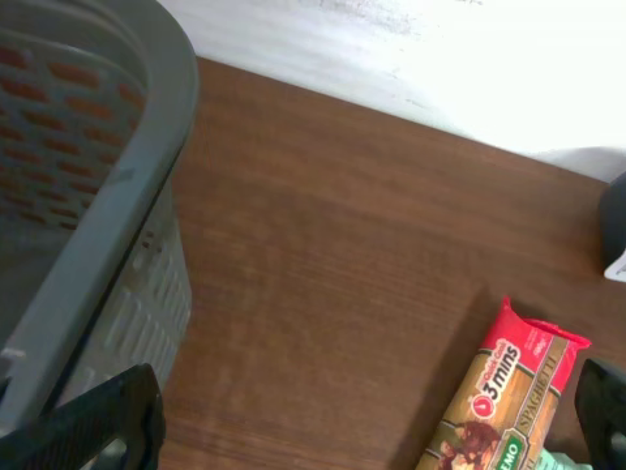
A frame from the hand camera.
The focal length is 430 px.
Input: Up or down in my own frame, to aim at the grey perforated basket at (76, 80)?
Output: Move the hand up.
Input: Sideways, where's the grey perforated basket at (76, 80) compared to the fingertips (centimeters)?
Output: Looks like 15.9 centimeters left.
Input: if the hand moves 7.6 centimeters straight ahead, does it still fall short of the grey perforated basket at (76, 80)
Yes or no?
Output: Yes.
